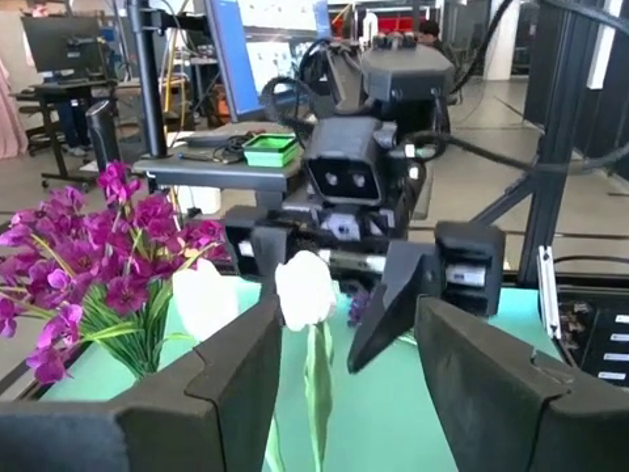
Of the point at (409, 310) and the point at (30, 223), the one farther from the camera is the point at (30, 223).
The point at (218, 353) appears at a camera distance of 2.9 in.
Of the point at (615, 244) and the point at (433, 321), the more distant from the viewpoint is the point at (615, 244).
The point at (236, 226) has a depth from the camera of 11.4 in.
From where the picture was taken, the point at (612, 119) is about 147.1 in away.
The point at (612, 119) lies at a distance from the point at (409, 310) of about 176.3 in.
